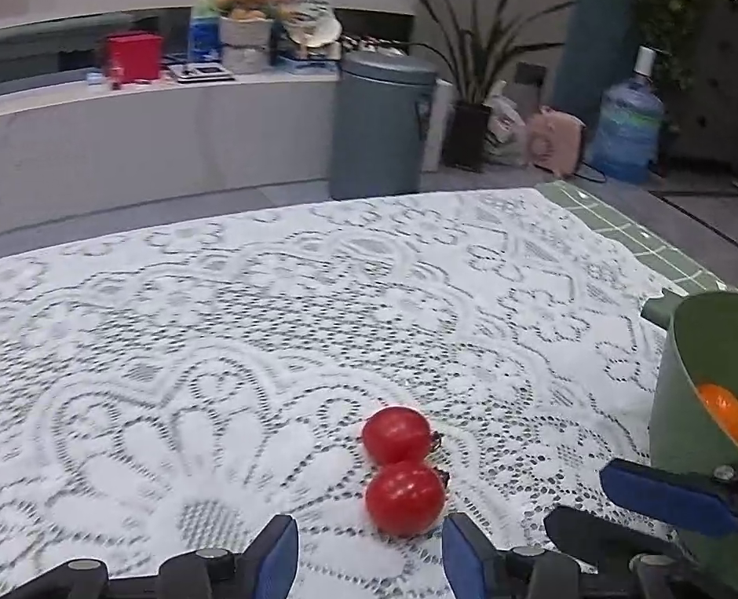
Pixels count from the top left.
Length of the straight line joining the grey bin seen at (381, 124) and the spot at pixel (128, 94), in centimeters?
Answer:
Around 63.7 centimeters.
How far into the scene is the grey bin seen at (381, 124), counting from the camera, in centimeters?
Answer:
146.0 centimeters from the camera.
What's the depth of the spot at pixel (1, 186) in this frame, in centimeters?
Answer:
Maybe 121.5 centimeters.
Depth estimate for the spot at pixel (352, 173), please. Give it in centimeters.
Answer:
The spot at pixel (352, 173) sits about 155.5 centimeters away.
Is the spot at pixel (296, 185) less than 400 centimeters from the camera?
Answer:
Yes
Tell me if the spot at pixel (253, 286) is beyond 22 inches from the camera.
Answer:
No
